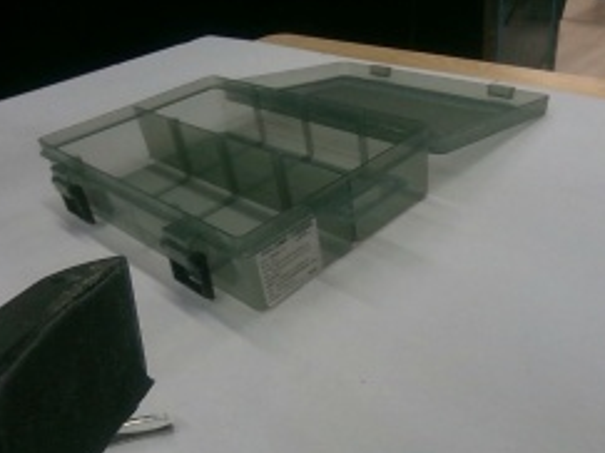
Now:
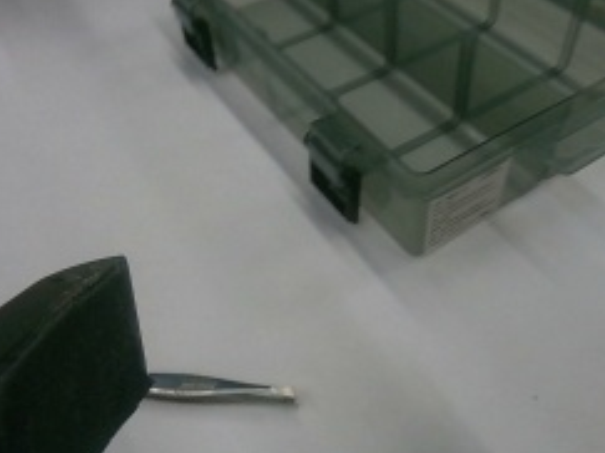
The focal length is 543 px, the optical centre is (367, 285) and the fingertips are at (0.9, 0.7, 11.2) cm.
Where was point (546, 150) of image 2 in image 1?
[345, 217]
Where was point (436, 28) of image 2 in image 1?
[265, 164]
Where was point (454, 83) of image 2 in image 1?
[277, 192]
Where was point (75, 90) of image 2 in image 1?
out of view
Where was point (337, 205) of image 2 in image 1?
[197, 290]
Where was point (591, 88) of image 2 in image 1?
[361, 167]
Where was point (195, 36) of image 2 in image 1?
[73, 199]
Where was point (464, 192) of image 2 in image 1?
[284, 251]
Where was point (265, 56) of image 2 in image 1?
[125, 195]
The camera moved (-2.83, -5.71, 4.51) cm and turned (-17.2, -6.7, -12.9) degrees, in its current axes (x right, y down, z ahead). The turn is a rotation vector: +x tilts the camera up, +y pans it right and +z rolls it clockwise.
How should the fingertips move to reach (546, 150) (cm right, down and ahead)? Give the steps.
In image 1: (345, 217)
Lens distortion: small
With the camera's turn undone = (345, 217) rotated by (17.2, 6.7, 12.9) degrees = (446, 44)
Parallax in y = 44 − 150 = -106 px
Pixels from centre = 44 − 285 = -241 px
Depth = (focal length × move down − pixels from centre × move ahead) / parallax = (543 × (-5.71) − (-241) × 4.51) / (-106) = (-3100.53 − (-1086.91)) / (-106) = -2013.62 / (-106) = 19.0 cm
Right of the camera = (x − centre x) × depth / focal length = (546 − 367) × 19.0 / 543 = 6.3 cm
Down from the camera = (y − centre y) × depth / focal length = (150 − 285) × 19.0 / 543 = -4.7 cm
From the fingertips = (right, down, depth) − fingertips = (6.3, -4.7, 19.0) − (0.9, 0.7, 11.2) = (5.4, -5.4, 7.8) cm
Between the fingers? no
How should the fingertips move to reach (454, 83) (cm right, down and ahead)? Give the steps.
In image 1: (277, 192)
Lens distortion: small
With the camera's turn undone = (277, 192) rotated by (17.2, 6.7, 12.9) degrees = (380, 0)
Parallax in y = 0 − 83 = -83 px
Pixels from centre = 0 − 285 = -285 px
Depth = (focal length × move down − pixels from centre × move ahead) / parallax = (543 × (-5.71) − (-285) × 4.51) / (-83) = (-3100.53 − (-1285.35)) / (-83) = -1815.18 / (-83) = 21.9 cm
Right of the camera = (x − centre x) × depth / focal length = (454 − 367) × 21.9 / 543 = 3.5 cm
Down from the camera = (y − centre y) × depth / focal length = (83 − 285) × 21.9 / 543 = -8.1 cm
From the fingertips = (right, down, depth) − fingertips = (3.5, -8.1, 21.9) − (0.9, 0.7, 11.2) = (2.6, -8.8, 10.7) cm
Between the fingers? no
